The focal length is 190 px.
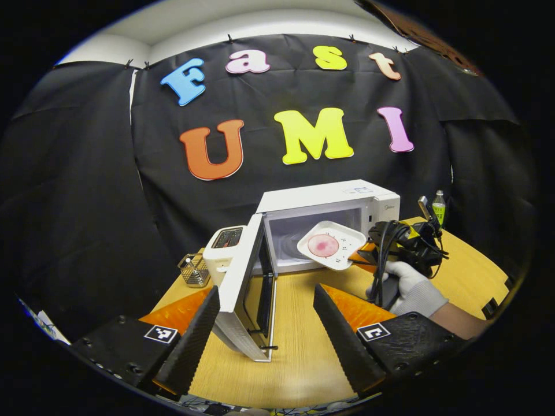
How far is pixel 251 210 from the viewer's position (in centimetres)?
81.1

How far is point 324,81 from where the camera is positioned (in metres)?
0.694

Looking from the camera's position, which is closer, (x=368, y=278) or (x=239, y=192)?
(x=368, y=278)

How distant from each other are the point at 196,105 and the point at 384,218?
3.006ft

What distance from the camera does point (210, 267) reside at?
430 millimetres

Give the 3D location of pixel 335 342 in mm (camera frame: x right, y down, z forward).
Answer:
(37, 93, 81)

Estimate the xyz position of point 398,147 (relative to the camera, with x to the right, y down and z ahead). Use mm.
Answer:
(631, -357, 764)

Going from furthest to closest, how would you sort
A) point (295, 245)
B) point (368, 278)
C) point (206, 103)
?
1. point (206, 103)
2. point (295, 245)
3. point (368, 278)

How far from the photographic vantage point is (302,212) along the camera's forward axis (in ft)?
1.499

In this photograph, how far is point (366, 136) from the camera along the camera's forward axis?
2.528 ft

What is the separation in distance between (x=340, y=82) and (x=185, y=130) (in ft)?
2.660

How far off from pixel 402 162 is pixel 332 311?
0.989m

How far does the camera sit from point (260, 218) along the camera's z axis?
16.59 inches

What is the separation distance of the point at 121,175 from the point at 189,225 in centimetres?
43.5

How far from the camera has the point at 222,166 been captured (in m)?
0.763

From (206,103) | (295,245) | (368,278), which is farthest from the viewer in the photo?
(206,103)

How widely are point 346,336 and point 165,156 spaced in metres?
0.916

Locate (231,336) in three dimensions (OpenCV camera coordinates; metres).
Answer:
(-0.056, 0.185, 0.175)

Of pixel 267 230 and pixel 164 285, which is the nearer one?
pixel 267 230

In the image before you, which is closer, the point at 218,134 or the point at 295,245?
the point at 295,245

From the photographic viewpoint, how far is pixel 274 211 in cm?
45.5

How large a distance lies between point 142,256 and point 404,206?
4.411ft

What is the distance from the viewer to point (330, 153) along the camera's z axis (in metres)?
0.797
